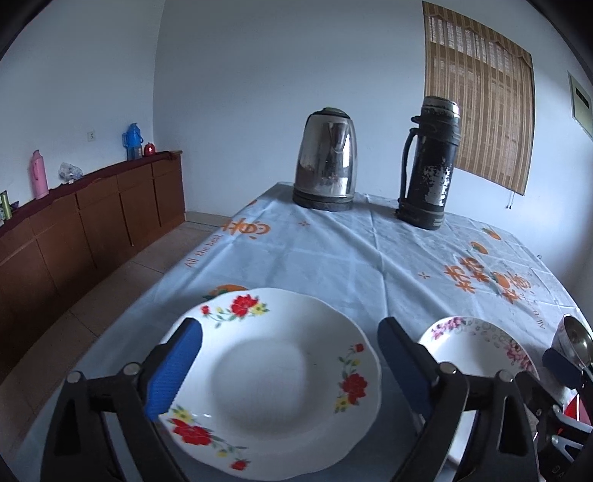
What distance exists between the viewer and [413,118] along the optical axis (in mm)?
465

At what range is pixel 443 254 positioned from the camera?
1.318ft

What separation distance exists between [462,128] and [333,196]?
1.688 meters

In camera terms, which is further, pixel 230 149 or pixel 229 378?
pixel 230 149

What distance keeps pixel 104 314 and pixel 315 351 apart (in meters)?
1.572

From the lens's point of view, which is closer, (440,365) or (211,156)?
(440,365)

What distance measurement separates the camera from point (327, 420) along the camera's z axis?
0.428 ft

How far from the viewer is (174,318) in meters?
0.216

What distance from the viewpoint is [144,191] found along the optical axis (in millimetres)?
1674

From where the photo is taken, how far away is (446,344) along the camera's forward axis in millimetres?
189

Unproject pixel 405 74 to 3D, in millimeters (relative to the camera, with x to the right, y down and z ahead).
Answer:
(827, -1262, 1281)

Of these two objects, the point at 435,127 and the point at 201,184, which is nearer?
the point at 435,127

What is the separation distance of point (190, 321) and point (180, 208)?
2454 millimetres

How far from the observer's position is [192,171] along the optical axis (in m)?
2.104

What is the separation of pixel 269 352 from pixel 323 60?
1930mm

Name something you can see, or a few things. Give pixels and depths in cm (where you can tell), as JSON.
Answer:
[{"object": "red-flowered white plate", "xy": [272, 380], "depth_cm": 16.7}, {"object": "brown wooden sideboard", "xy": [86, 223]}]

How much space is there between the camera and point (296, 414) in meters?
0.140

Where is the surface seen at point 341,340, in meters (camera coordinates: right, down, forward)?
(0.041, 0.088, 0.191)
